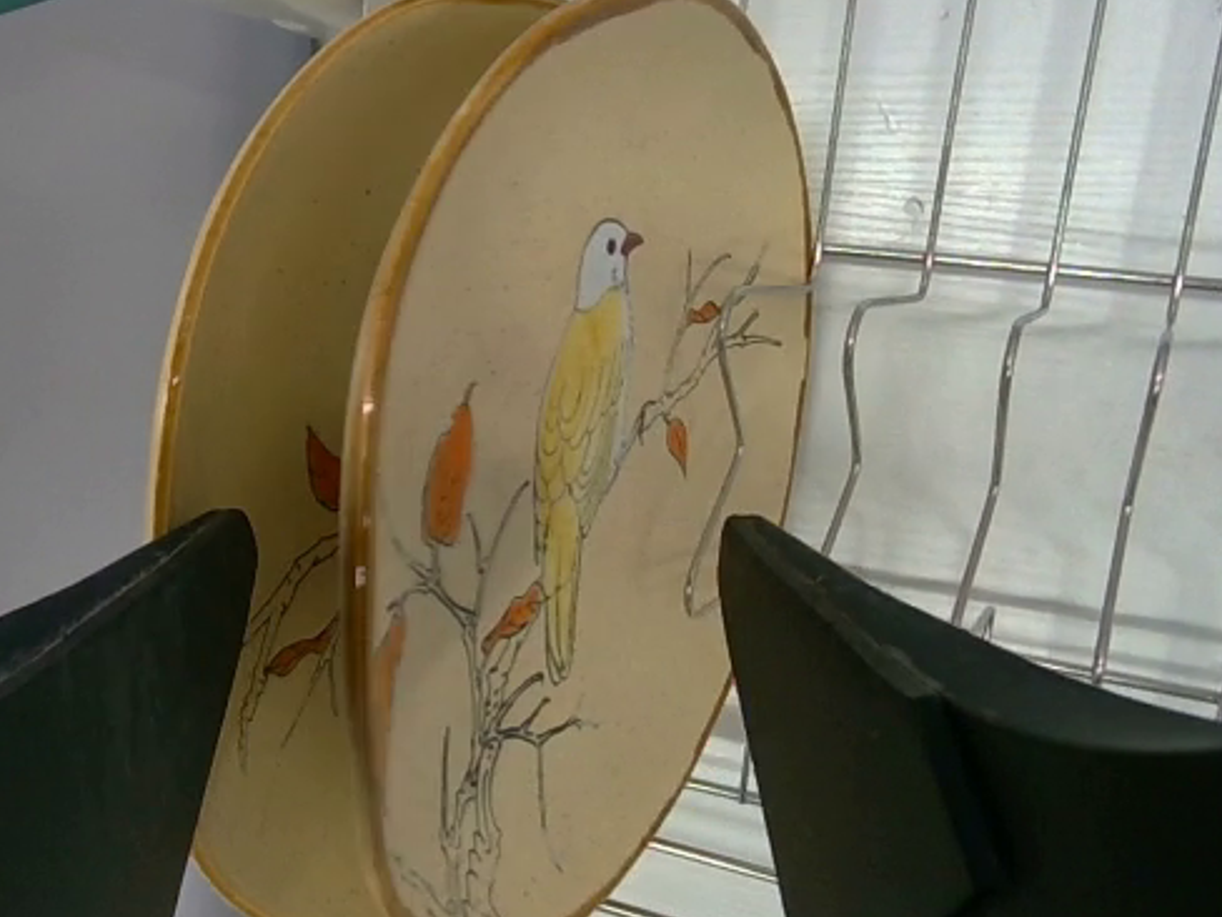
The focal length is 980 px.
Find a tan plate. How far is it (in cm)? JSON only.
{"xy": [321, 179], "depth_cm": 15.0}
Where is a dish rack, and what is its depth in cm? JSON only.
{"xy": [1045, 23], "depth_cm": 27.1}
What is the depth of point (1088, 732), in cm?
6.5
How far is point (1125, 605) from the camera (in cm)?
28.4
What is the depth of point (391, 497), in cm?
13.7
